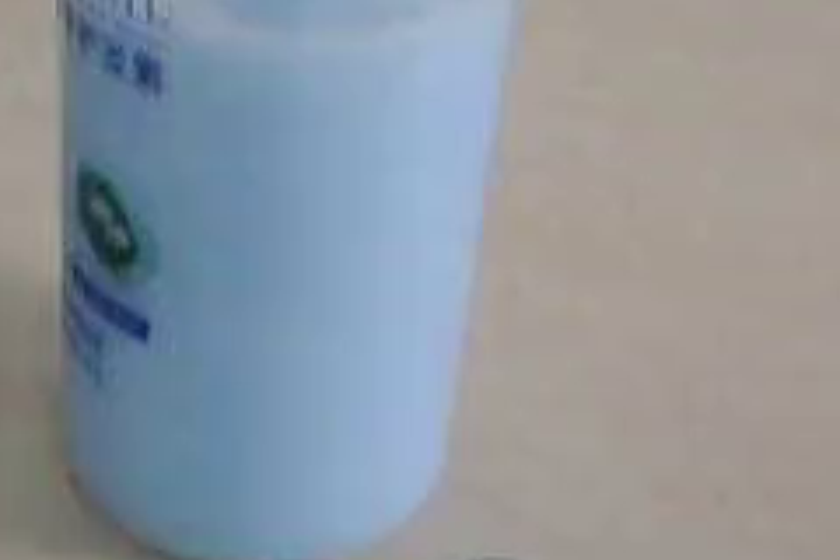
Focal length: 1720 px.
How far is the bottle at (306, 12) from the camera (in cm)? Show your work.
Real size ≈ 7.6 cm
Endpoints: (61, 12), (512, 12)
Size in the image = 512 − 61 = 451 px
Distance from the camera = focal length × real size / size in the image = 1720 × 7.6 / 451 = 29.0 cm
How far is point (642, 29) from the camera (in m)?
0.577
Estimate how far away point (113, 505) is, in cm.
35.8
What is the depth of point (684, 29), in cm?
58.0
